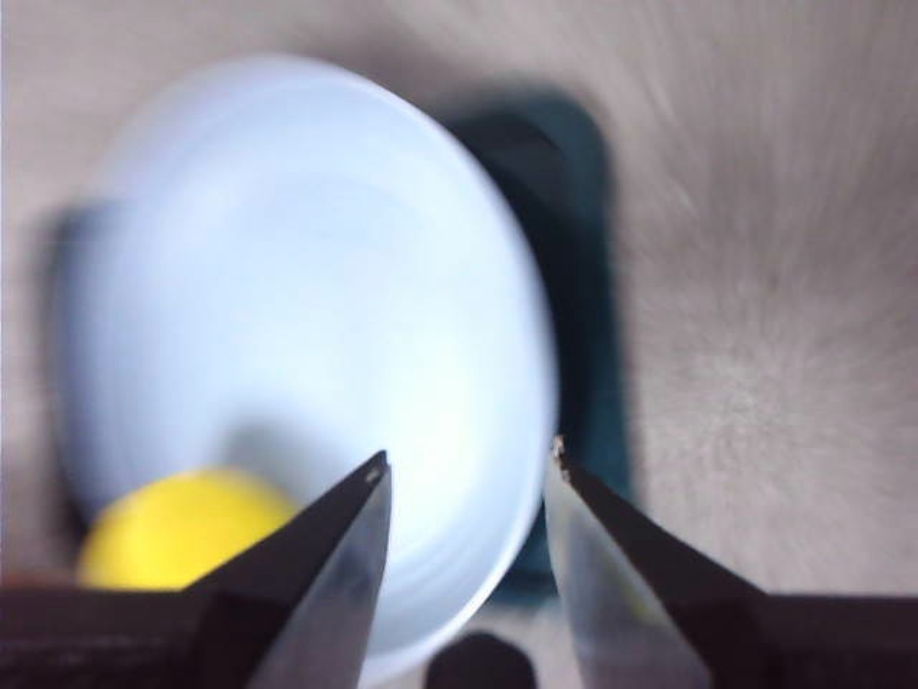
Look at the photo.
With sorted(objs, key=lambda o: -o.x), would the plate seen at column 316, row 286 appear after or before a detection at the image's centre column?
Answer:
After.
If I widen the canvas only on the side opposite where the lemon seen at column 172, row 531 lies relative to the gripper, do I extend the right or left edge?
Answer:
Right.
